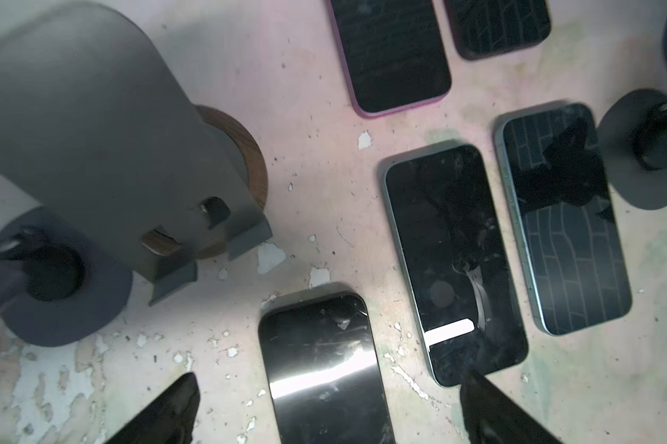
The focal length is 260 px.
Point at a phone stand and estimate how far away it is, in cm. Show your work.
Position in the image: (93, 136)
Edges: (59, 216), (174, 76)
Size in pixels = √((174 - 59)² + (216 - 76)²) = 181 px
Actual size ≈ 6.9 cm
Depth = focal length · actual size / size in pixels = 260 · 6.9 / 181 = 9.9 cm
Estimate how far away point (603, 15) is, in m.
0.206
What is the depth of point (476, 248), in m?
0.186
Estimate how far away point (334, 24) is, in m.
0.186
